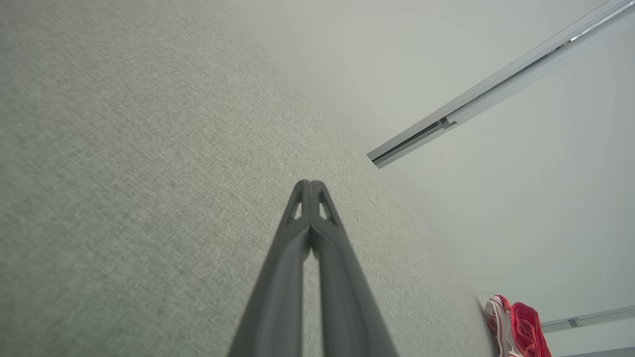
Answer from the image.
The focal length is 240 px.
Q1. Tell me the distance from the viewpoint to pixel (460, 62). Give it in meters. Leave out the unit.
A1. 0.591

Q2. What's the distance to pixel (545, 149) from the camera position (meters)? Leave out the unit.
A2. 0.655

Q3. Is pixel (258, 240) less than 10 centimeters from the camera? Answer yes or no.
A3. no

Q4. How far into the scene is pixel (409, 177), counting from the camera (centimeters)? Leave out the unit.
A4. 79.5

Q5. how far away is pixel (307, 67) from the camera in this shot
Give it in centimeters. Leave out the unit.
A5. 67.1

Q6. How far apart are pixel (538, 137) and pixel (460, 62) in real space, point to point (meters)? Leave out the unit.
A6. 0.310

